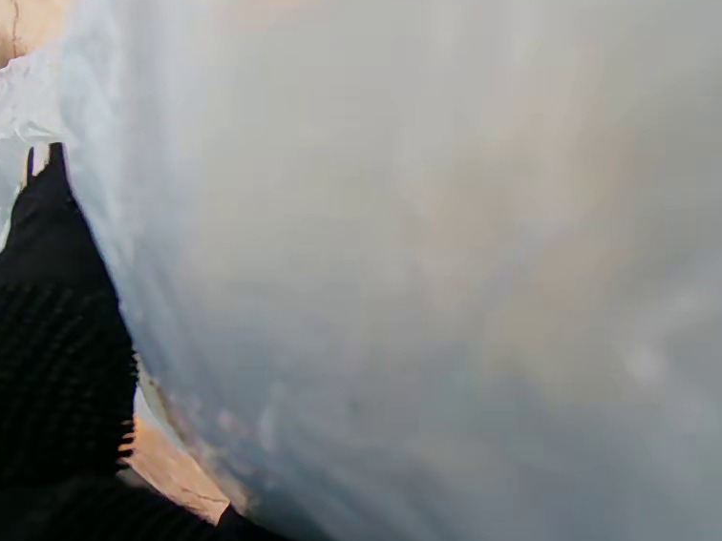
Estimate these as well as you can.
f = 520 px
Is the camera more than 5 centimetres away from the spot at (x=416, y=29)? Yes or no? Yes
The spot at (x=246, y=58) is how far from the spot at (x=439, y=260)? 4.4 centimetres or so.
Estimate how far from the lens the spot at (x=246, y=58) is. The depth is 8.6 centimetres.
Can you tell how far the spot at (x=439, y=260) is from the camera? Depth: 8.2 centimetres.
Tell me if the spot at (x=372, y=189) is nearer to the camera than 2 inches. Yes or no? No
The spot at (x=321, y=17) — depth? Looks like 8.5 centimetres.
